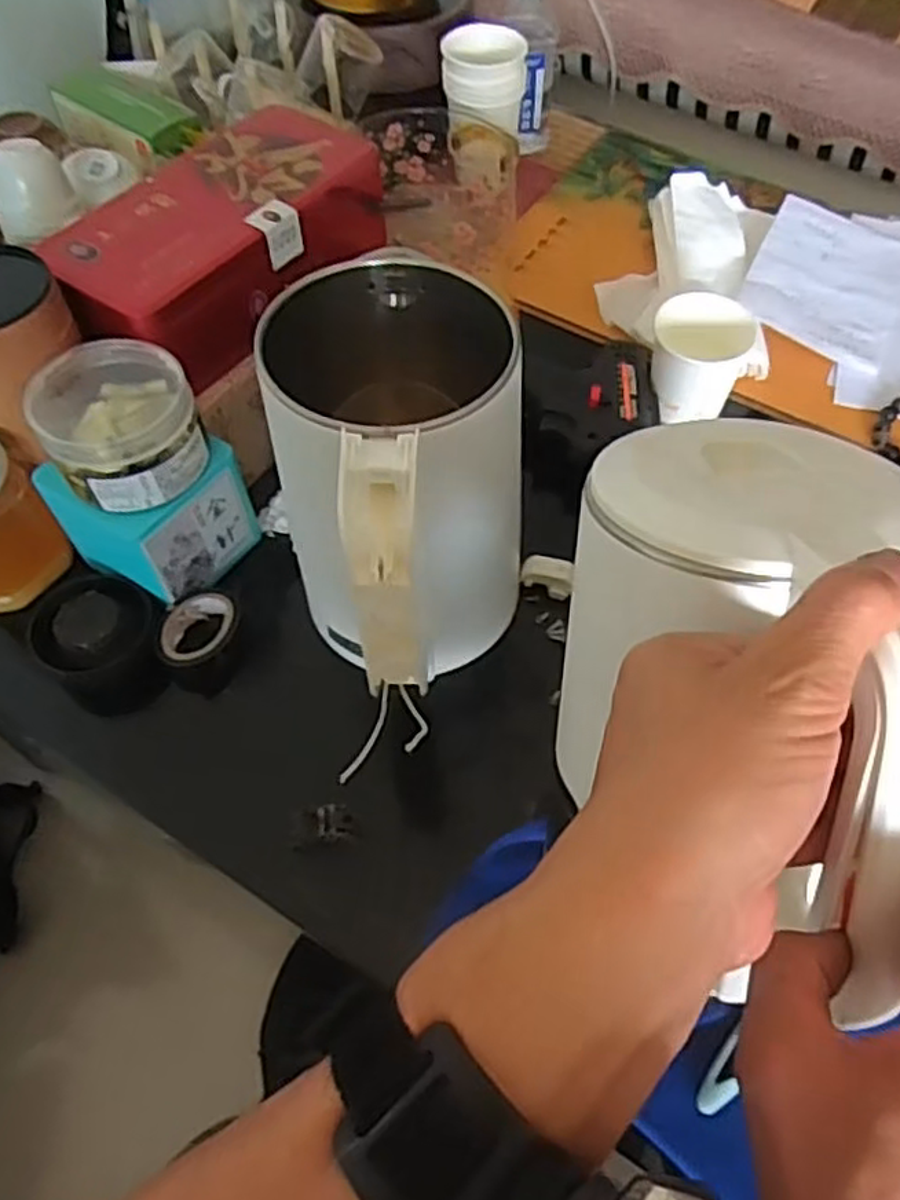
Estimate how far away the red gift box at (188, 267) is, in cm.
55.6
